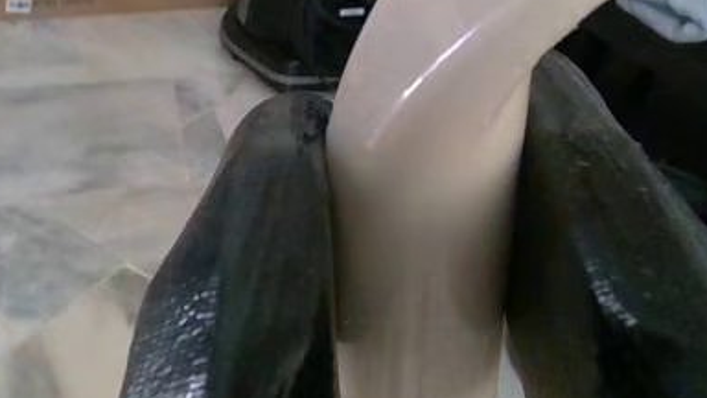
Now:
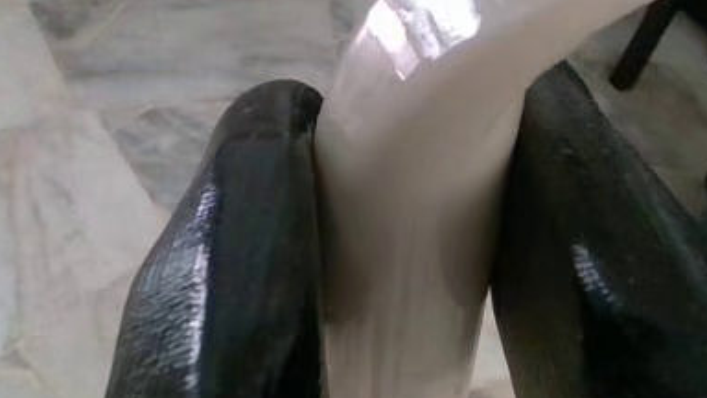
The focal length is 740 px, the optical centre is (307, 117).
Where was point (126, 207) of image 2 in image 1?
out of view
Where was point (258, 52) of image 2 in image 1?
[104, 142]
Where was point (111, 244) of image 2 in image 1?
out of view
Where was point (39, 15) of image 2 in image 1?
out of view
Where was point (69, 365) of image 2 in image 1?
out of view
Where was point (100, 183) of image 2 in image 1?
out of view
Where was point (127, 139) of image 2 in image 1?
out of view
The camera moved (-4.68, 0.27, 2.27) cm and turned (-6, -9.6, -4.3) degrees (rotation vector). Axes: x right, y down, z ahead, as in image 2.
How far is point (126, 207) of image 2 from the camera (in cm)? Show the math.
Same point in image 1: out of view, so can't triangulate
Estimated depth ≈ 99.9 cm
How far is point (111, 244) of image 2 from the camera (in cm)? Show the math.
Same point in image 1: out of view, so can't triangulate
Estimated depth ≈ 95.4 cm
